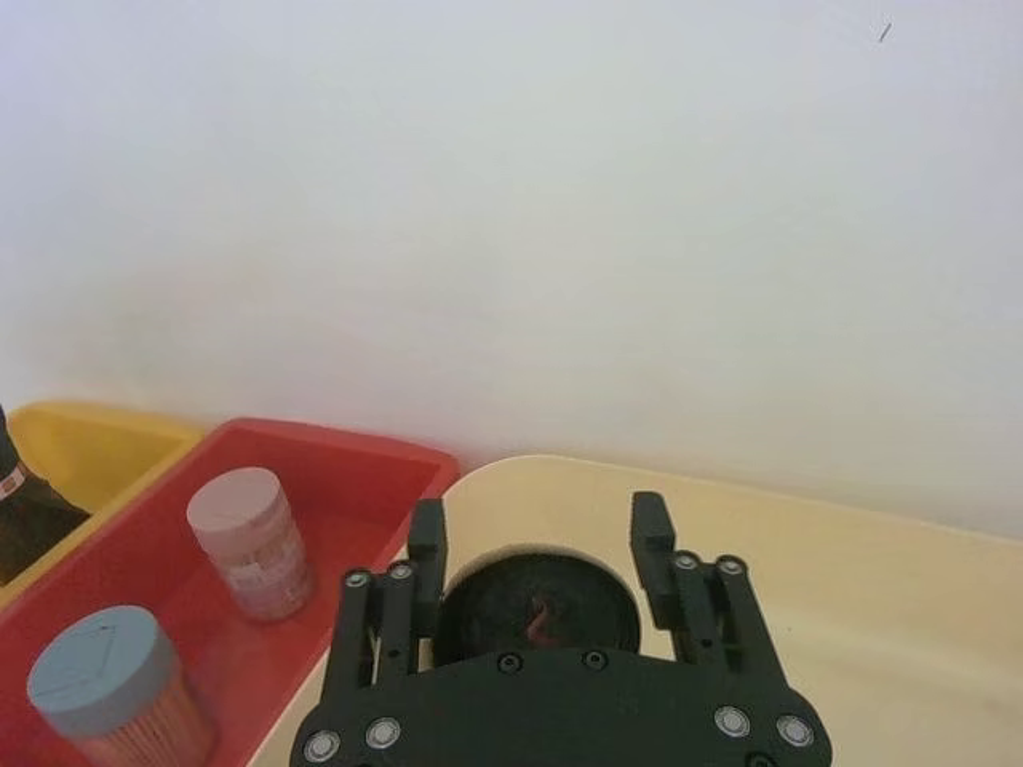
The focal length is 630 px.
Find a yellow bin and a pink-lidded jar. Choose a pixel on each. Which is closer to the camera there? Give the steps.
Yellow bin: pixel (101, 454), depth ≈ 46.3 cm
Pink-lidded jar: pixel (240, 515), depth ≈ 33.1 cm
Compare the depths: 33.1 < 46.3
Closer to the camera: pink-lidded jar
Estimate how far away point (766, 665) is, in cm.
12.7
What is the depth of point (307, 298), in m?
0.374
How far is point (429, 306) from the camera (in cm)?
35.2
